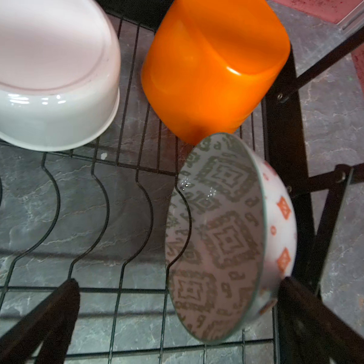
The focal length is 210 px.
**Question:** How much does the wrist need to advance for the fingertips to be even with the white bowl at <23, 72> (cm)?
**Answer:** 6.5 cm.

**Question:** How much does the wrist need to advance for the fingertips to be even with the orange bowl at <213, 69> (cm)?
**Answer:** 9.1 cm.

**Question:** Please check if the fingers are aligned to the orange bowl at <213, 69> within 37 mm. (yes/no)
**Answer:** No.

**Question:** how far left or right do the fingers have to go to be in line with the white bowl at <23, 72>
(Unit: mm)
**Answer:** 82 mm left.

